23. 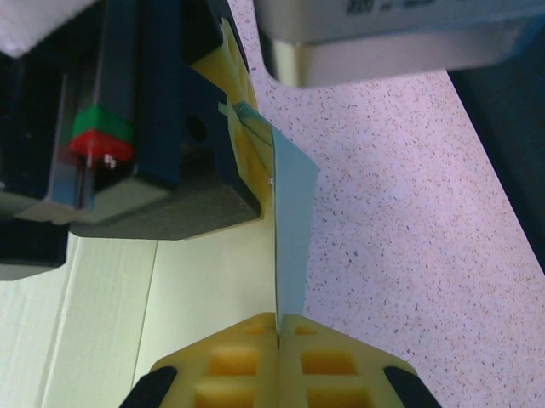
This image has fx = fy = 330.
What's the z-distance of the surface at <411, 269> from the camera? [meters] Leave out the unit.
0.297

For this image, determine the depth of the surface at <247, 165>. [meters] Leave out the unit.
0.097

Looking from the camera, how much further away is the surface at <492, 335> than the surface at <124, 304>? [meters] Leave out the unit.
0.145

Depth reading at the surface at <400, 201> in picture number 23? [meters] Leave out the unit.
0.311

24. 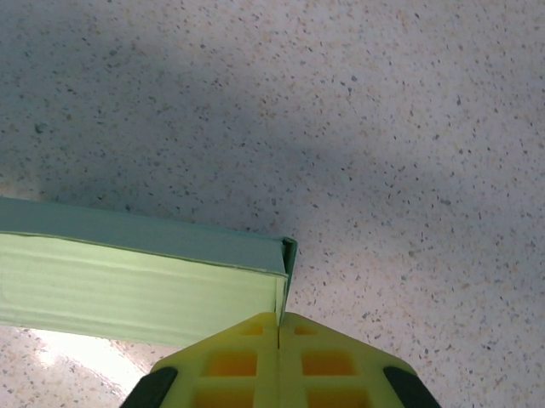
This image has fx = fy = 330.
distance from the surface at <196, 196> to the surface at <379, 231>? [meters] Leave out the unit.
0.128

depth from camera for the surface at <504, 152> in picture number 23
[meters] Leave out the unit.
0.406

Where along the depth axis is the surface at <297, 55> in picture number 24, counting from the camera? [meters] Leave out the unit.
0.238

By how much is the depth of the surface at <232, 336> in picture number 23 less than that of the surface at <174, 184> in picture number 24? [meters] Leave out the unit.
0.149

